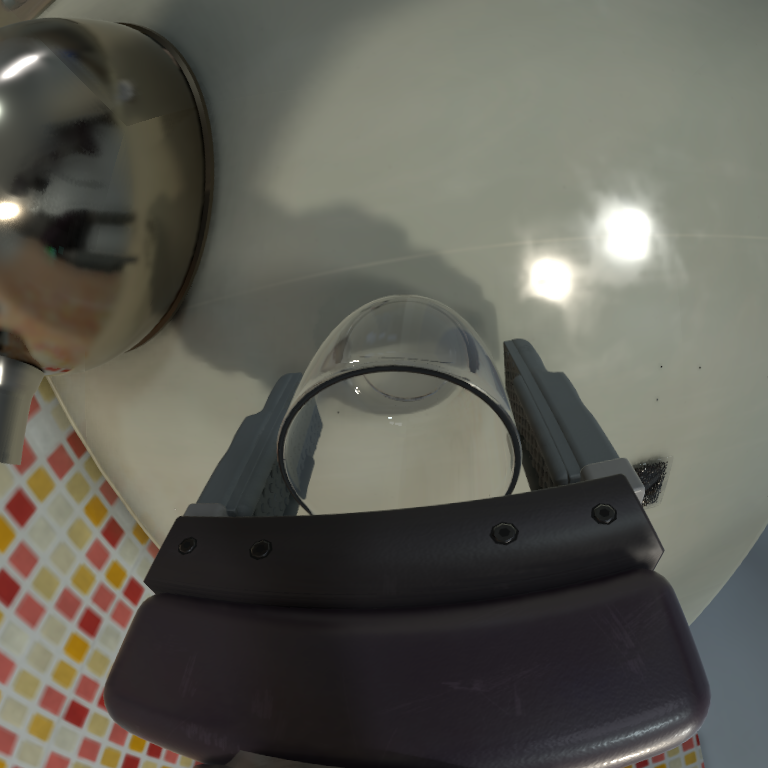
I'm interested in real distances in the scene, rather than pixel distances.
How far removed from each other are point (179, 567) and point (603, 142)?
0.638 feet

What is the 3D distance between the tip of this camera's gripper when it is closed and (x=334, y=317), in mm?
45

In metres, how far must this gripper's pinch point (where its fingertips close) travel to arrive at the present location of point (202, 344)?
0.106

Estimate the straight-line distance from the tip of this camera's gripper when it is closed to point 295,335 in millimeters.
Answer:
58

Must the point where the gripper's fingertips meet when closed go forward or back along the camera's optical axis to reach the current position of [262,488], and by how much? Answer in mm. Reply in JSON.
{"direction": "back", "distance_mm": 54}

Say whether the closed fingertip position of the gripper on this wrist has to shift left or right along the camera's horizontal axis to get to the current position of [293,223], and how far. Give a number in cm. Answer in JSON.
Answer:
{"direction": "left", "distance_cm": 4.6}

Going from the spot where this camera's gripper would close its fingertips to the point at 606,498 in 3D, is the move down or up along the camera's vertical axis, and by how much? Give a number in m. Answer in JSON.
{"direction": "down", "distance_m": 0.019}

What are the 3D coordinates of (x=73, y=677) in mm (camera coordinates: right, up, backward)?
(-224, -212, -149)

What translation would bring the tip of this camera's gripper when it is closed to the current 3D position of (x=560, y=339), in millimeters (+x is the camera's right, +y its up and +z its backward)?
(72, 21, -9)

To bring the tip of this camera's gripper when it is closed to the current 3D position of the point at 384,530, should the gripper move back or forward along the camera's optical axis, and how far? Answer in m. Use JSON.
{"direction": "back", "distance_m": 0.090}

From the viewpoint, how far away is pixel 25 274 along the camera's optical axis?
0.263 feet

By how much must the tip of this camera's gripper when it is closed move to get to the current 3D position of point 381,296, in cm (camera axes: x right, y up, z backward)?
(-1.0, 3.8, -0.7)

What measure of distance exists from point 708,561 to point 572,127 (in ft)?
1.316

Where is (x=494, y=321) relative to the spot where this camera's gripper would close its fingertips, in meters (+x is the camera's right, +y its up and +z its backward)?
(0.040, 0.028, -0.008)

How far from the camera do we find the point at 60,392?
0.207 metres

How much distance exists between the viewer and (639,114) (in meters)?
0.106

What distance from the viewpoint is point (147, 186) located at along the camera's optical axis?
0.102m

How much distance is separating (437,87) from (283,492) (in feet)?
0.516

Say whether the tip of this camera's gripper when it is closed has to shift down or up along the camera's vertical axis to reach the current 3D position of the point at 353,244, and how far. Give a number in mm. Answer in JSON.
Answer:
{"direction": "up", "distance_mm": 58}

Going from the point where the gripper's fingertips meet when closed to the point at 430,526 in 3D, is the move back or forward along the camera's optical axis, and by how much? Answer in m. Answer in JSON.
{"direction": "back", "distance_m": 0.092}
